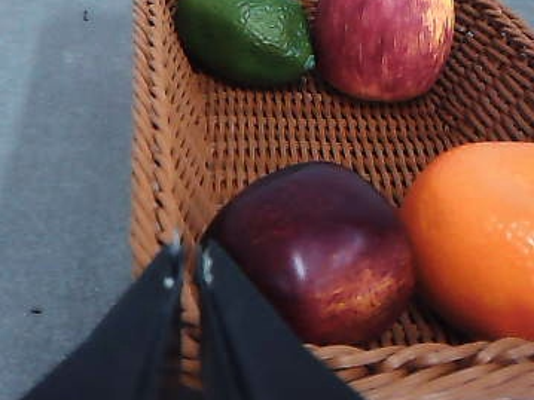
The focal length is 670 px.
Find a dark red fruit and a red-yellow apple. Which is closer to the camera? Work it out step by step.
Dark red fruit: at (319, 249), depth ≈ 19.8 cm
Red-yellow apple: at (385, 28), depth ≈ 33.0 cm
Depths: 19.8 < 33.0
Answer: dark red fruit
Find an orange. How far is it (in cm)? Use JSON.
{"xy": [525, 238], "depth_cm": 20.8}
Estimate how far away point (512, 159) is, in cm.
23.6
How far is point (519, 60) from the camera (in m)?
0.329
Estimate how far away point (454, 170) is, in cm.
23.7
